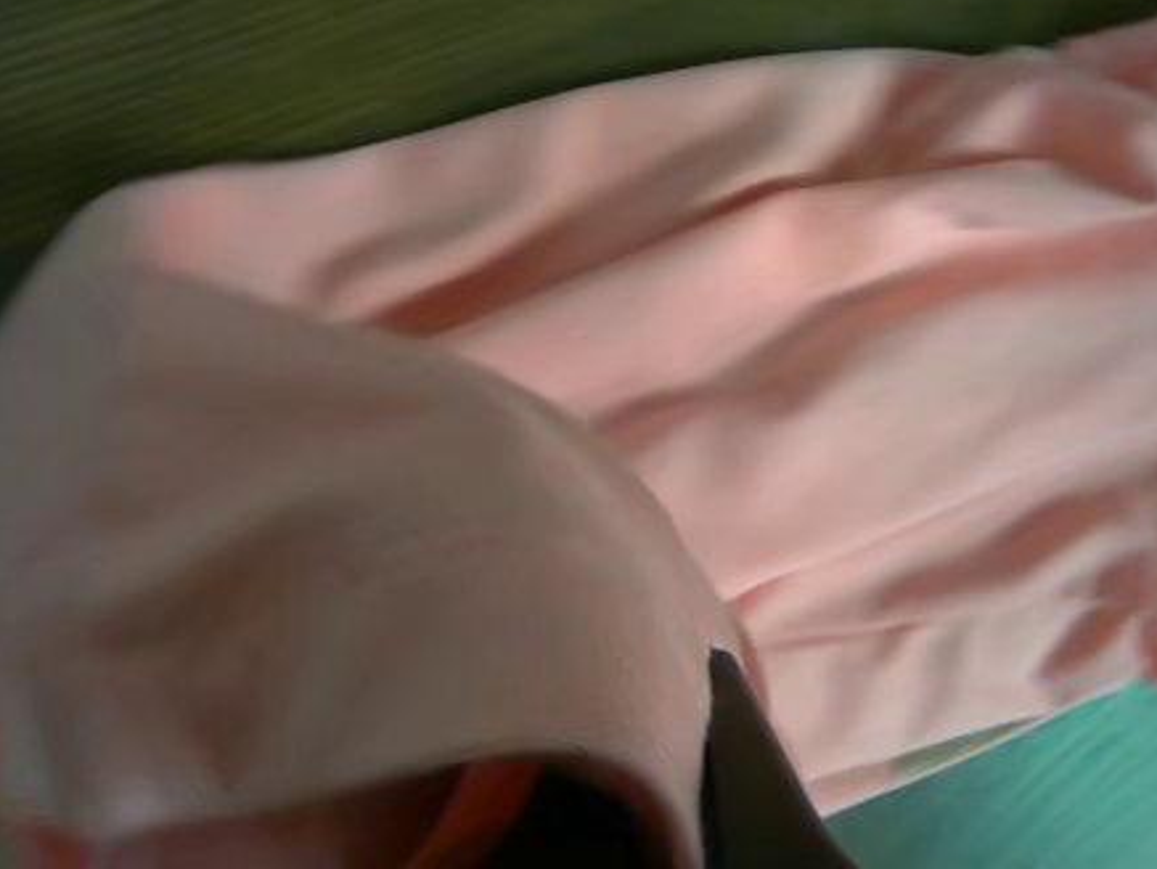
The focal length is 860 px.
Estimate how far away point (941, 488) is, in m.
0.199
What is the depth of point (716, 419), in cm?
17.5
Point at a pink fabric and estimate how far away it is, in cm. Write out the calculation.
Pixel: (1023, 329)
Endpoints: (691, 72), (818, 801)
Size in the image = √((818 - 691)² + (801 - 72)²) = 740 px
Real size ≈ 17.8 cm
Distance from the camera = focal length · real size / size in the image = 860 · 17.8 / 740 = 20.7 cm
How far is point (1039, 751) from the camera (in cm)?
25.3
